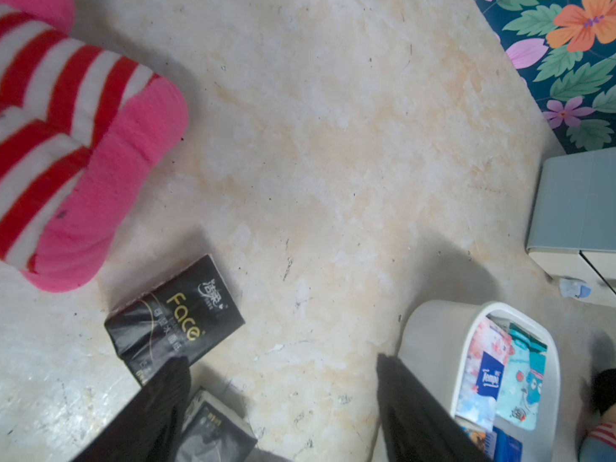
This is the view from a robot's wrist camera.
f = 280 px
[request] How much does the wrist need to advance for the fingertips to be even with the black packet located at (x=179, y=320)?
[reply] 5.2 cm
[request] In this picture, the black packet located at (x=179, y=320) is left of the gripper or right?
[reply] left
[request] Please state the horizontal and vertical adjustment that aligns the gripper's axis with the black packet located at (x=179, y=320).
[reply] left 6.1 cm, down 3.4 cm
